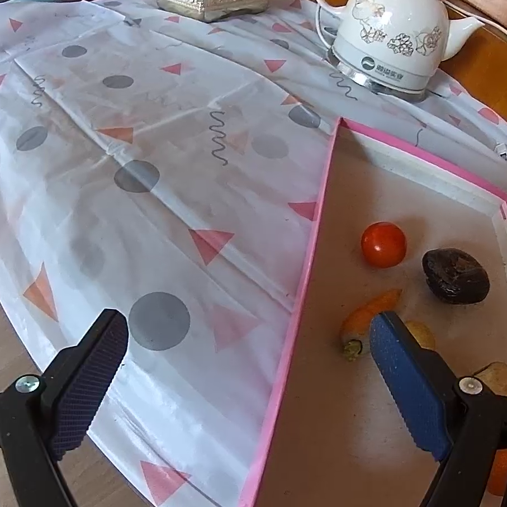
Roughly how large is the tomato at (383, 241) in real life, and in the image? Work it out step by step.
Physical size ≈ 2.9 cm
Opposite edges: (383, 221), (383, 269)
Apparent size = 269 - 221 = 48 px
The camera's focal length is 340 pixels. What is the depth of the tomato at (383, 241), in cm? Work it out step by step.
Depth = focal length × physical size / apparent size = 340 × 2.9 / 48 = 20.5 cm
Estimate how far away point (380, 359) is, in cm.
10.1
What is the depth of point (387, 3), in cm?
33.1
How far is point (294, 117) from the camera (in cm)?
30.6
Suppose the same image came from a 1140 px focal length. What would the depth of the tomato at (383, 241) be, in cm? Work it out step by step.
Depth = focal length × physical size / apparent size = 1140 × 2.9 / 48 = 68.9 cm
